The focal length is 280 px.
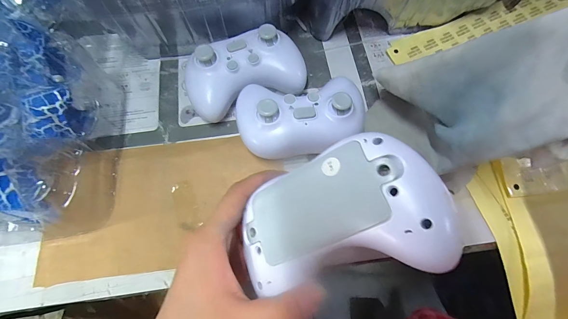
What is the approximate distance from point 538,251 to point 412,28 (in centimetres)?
23.9

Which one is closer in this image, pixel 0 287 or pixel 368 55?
pixel 0 287

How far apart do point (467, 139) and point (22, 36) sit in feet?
1.284

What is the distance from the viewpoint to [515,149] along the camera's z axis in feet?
0.564

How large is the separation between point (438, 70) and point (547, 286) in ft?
0.633

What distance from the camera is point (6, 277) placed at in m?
0.228

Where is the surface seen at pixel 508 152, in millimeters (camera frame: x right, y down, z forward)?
(139, -5, 175)

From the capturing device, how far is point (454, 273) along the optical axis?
412 millimetres

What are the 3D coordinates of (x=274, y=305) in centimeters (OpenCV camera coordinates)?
(-0.5, 7.0, 13.6)

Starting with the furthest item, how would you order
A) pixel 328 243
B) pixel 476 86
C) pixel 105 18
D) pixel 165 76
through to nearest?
pixel 165 76 → pixel 105 18 → pixel 476 86 → pixel 328 243

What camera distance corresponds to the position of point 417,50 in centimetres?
29.5

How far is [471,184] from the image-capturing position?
9.67 inches

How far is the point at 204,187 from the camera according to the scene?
0.817 feet

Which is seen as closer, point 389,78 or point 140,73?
point 389,78

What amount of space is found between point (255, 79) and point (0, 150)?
0.657 ft

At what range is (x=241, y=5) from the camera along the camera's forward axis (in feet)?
0.832

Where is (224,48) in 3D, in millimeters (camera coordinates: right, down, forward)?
(-53, -100, 255)

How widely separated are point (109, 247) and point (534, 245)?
1.135ft

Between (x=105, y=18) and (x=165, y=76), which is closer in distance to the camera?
(x=105, y=18)

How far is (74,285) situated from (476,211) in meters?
0.332

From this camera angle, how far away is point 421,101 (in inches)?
8.55

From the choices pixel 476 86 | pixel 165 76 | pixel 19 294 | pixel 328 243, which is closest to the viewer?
pixel 328 243

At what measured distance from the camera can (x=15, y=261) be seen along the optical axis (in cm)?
23.2
